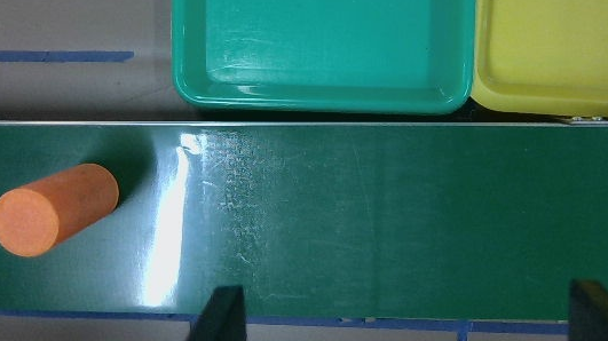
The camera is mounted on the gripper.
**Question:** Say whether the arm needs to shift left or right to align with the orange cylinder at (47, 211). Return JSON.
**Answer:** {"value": "left"}

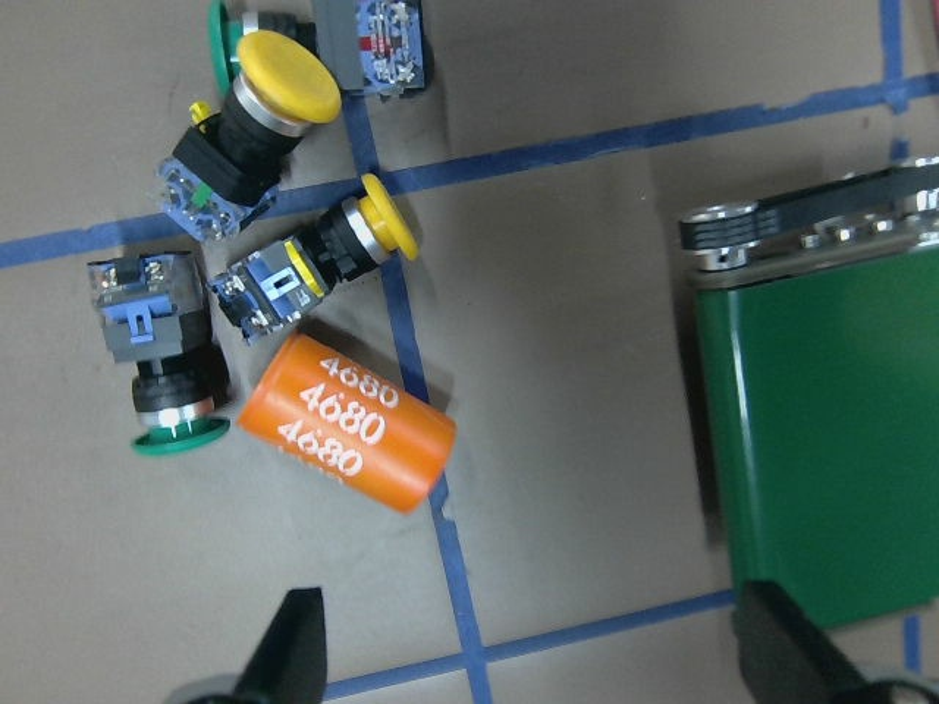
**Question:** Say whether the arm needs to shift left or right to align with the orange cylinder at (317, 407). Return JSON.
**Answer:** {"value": "left"}

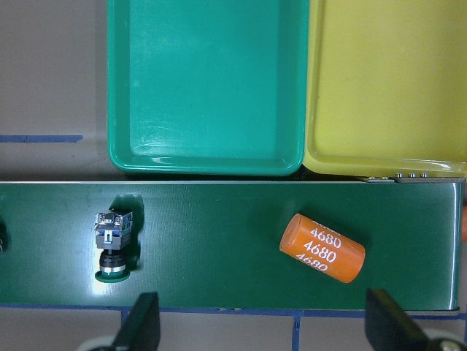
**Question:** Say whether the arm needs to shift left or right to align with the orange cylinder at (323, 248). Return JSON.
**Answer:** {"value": "right"}

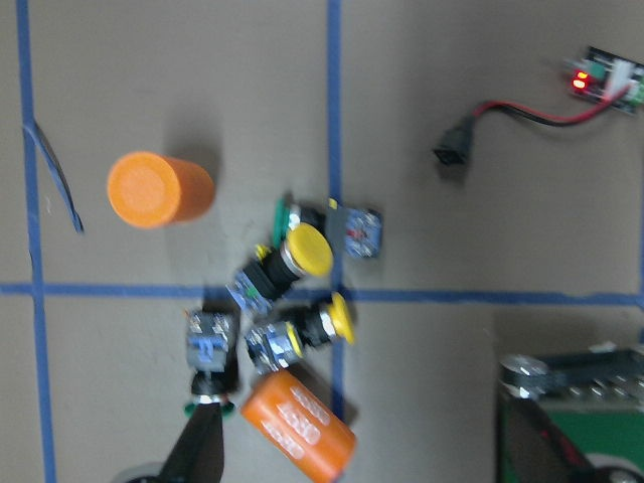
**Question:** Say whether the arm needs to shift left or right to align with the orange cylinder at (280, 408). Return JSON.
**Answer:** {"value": "left"}

